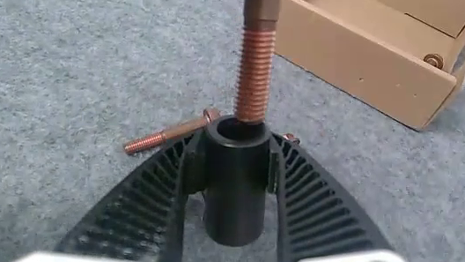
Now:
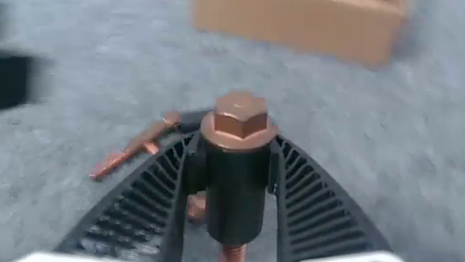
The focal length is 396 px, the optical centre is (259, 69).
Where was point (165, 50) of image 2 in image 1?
[219, 51]
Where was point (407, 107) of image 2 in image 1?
[437, 179]
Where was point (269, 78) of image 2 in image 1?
[310, 109]
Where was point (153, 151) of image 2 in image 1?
hidden
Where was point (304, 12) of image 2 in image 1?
[363, 58]
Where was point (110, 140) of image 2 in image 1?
[149, 120]
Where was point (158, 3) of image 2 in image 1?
[224, 5]
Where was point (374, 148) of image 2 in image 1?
[396, 210]
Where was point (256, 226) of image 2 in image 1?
on the gripper
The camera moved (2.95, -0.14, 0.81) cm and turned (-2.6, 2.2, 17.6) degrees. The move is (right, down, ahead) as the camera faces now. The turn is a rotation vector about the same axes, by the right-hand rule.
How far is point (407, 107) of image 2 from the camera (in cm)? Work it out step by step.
Match in image 1: (437, 179)
Lens distortion: small
Corrected for the turn = (437, 179) rotated by (2.6, -2.2, -17.6) degrees = (439, 104)
Parallax in x = 439 - 407 = 32 px
Pixels from centre = 439 - 259 = 180 px
Depth = (focal length * move right - pixels from centre * move ahead) / parallax = (396 * 2.95 - 180 * 0.81) / 32 = (1168.2 - 145.8) / 32 = 1022.4 / 32 = 31.9 cm
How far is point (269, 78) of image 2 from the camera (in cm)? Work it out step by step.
Match in image 1: (310, 109)
Lens distortion: small
Corrected for the turn = (310, 109) rotated by (2.6, -2.2, -17.6) degrees = (302, 76)
Parallax in x = 302 - 269 = 33 px
Pixels from centre = 302 - 259 = 43 px
Depth = (focal length * move right - pixels from centre * move ahead) / parallax = (396 * 2.95 - 43 * 0.81) / 33 = (1168.2 - 34.83) / 33 = 1133.37 / 33 = 34.3 cm
